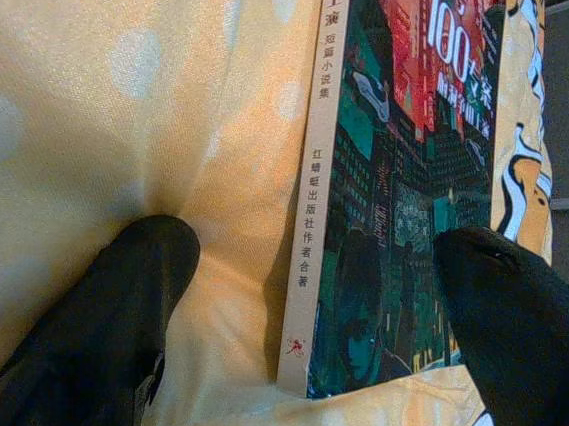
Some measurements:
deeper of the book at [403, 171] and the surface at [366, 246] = book at [403, 171]
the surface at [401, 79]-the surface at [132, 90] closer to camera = surface at [132, 90]
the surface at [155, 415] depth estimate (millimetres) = 92
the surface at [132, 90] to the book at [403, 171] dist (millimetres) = 107
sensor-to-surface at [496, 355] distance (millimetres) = 77
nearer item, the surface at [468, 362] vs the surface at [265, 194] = surface at [468, 362]
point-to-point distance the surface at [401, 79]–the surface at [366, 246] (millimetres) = 66
